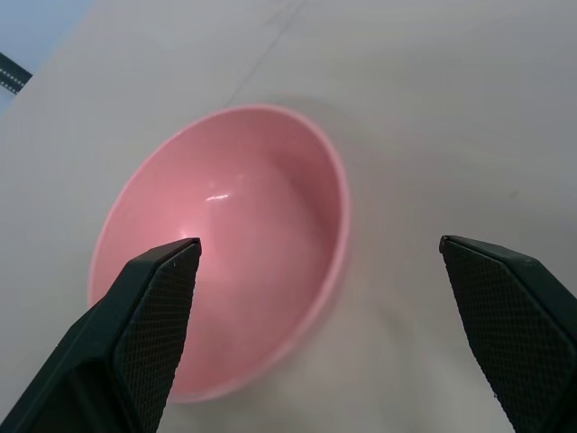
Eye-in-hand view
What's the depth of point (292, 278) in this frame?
18.0 cm
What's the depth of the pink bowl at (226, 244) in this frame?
20.6 cm
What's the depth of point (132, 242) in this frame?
20.3 cm
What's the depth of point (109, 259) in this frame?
19.2 cm
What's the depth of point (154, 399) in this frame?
6.9 cm
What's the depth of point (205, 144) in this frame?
20.6 cm
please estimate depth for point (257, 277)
18.9 cm
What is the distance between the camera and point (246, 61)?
27.0 cm
